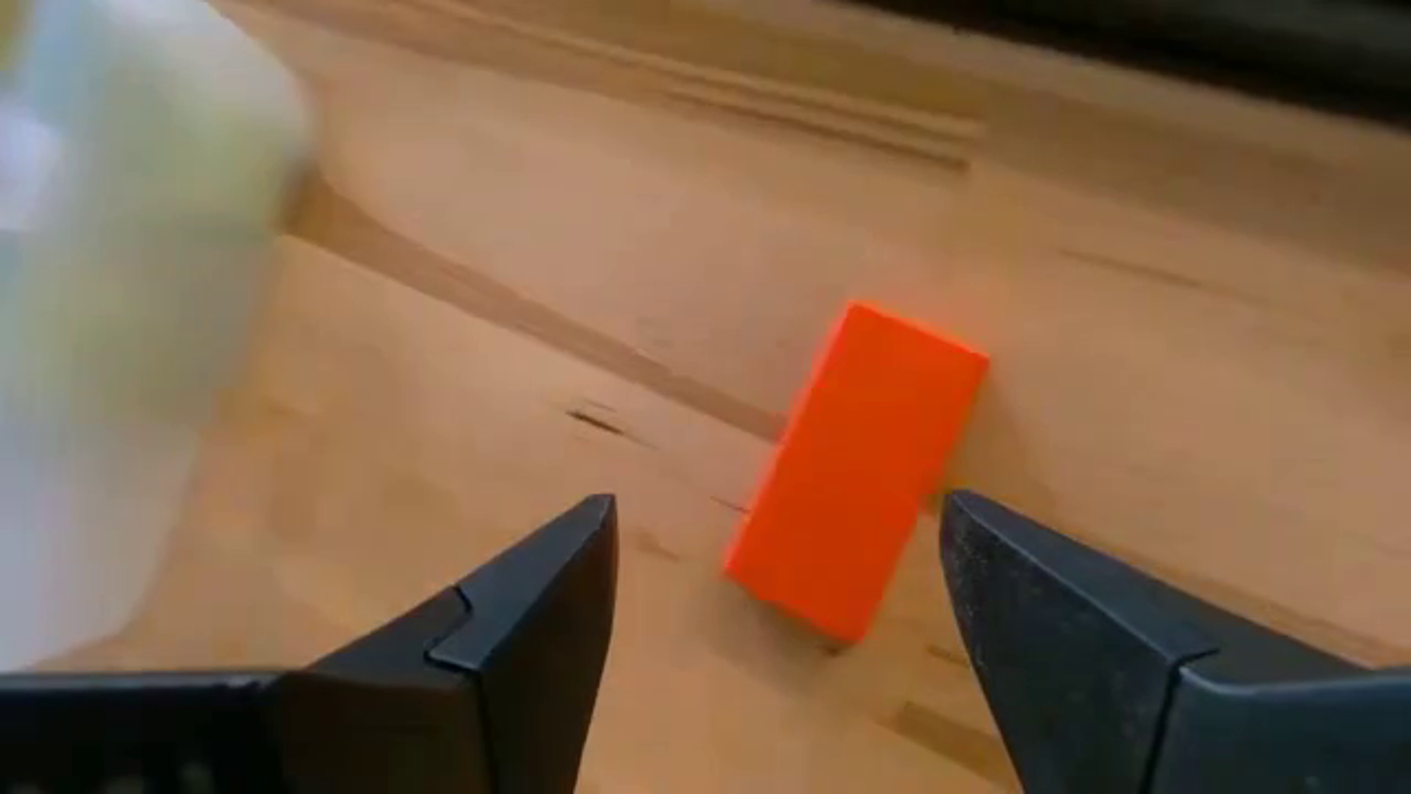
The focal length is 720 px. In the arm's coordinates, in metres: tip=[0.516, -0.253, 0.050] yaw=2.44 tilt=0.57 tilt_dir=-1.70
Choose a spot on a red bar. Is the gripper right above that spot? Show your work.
Red bar: at (860, 468)
Where the gripper would land: (828, 510)
Offset right in the image ≈ 0.006 m
Offset up in the image ≈ 0.009 m
Image right, in the arm's axes = (cos(yaw), sin(yaw)) = (cos(2.44), sin(2.44)) = (-0.764, 0.645)
Image up, in the arm's axes = (-sin(yaw), cos(yaw)) = (-0.645, -0.764)
Move = offset right × image right + offset up × image up = 0.006 × (-0.764, 0.645) + 0.009 × (-0.645, -0.764) = (-0.010, -0.003) m
Target = tip + move = (0.516, -0.253) + (-0.010, -0.003) = (0.506, -0.256) m
Distance to move = √((-0.010)² + (-0.003)²) = 0.010 m
Lined up (within 0.02 m)? 0.010 < 0.02, so yes
